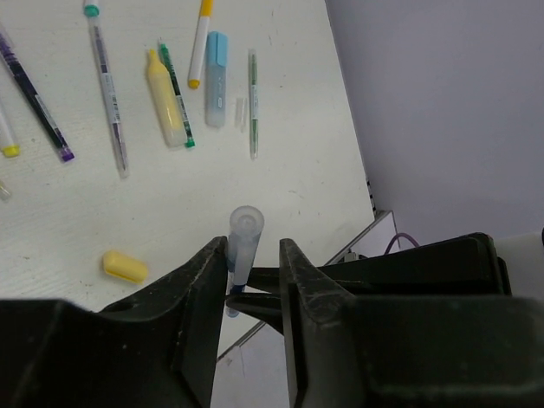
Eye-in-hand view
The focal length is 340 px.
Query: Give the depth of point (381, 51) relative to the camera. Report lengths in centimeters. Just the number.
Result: 65
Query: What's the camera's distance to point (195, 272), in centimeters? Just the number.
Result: 10
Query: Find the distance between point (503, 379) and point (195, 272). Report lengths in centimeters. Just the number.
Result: 8
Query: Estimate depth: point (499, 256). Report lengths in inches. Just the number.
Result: 7
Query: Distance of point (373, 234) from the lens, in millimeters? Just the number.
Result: 704
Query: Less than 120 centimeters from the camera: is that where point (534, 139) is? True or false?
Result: True
